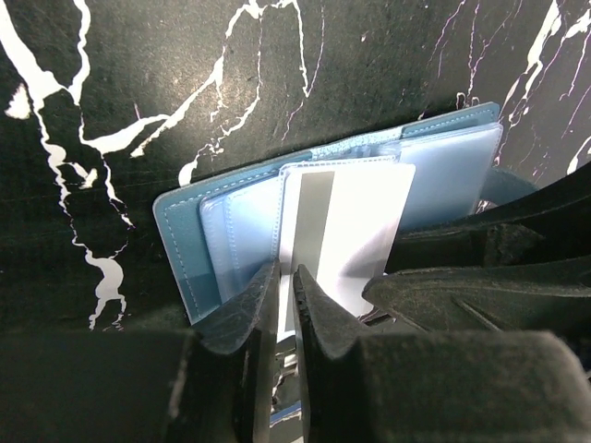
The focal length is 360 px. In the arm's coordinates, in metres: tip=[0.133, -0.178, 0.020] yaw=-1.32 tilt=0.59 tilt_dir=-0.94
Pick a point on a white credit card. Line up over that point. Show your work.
White credit card: pixel (339, 221)
Where the gripper would land: (283, 268)
Gap right in the picture ≈ 0.023 m
Gap up in the picture ≈ 0.018 m
Picture right, in the arm's axes = (cos(yaw), sin(yaw)) = (cos(-1.32), sin(-1.32)) = (0.248, -0.969)
Picture up, in the arm's axes = (-sin(yaw), cos(yaw)) = (0.969, 0.248)
Move = gap right × picture right + gap up × picture up = 0.023 × (0.248, -0.969) + 0.018 × (0.969, 0.248) = (0.023, -0.018) m
New position = tip + move = (0.133, -0.178) + (0.023, -0.018) = (0.156, -0.196) m
Distance to move = √(0.023² + (-0.018)²) = 0.029 m
Lined up to begin with (within 0.02 m)? 0.029 ≥ 0.02, so no
